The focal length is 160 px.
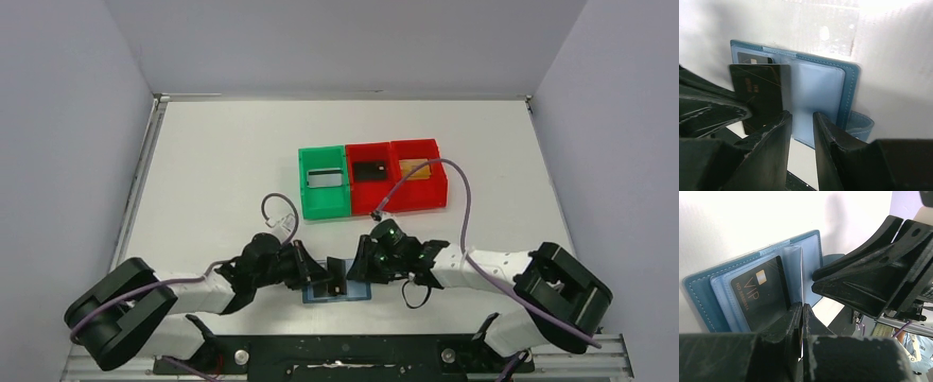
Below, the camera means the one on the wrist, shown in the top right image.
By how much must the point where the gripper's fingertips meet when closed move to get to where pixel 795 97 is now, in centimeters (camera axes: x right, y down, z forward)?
(-0.8, -1.5, 1.2)

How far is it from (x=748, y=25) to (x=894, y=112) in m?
0.16

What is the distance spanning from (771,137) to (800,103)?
0.270 feet

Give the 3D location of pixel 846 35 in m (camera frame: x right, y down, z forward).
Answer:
(0.031, -0.043, 0.116)

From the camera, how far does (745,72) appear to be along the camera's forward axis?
0.14 m

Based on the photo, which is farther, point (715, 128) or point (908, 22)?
point (715, 128)

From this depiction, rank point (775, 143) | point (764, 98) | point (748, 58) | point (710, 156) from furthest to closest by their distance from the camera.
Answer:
point (748, 58) → point (764, 98) → point (775, 143) → point (710, 156)

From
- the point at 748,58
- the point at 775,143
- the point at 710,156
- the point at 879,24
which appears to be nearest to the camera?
the point at 710,156

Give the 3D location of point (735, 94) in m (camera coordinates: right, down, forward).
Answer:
(-0.068, 0.001, 0.152)

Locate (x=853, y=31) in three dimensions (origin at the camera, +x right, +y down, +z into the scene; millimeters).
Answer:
(35, -45, 112)

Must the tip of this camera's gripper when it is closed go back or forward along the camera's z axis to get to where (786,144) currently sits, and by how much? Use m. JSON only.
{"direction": "back", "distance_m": 0.036}

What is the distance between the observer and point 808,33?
132 mm

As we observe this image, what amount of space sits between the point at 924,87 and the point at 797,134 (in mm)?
131

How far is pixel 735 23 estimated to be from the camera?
6.90 inches

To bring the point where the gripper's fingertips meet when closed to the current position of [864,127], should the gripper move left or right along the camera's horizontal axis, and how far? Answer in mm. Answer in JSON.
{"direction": "right", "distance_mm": 53}

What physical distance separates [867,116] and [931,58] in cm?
5.9

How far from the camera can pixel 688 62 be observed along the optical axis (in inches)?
10.96

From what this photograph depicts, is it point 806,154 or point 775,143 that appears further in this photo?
point 806,154

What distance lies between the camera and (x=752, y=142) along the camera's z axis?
7.1 centimetres

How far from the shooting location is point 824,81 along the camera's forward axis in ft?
0.45

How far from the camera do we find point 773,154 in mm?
68

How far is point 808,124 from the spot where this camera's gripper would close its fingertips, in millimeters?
22

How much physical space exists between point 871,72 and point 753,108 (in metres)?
0.11

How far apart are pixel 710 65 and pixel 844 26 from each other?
0.709 feet

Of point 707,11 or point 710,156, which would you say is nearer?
point 710,156

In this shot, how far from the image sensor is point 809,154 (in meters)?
0.19

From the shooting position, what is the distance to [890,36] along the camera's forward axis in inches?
3.97
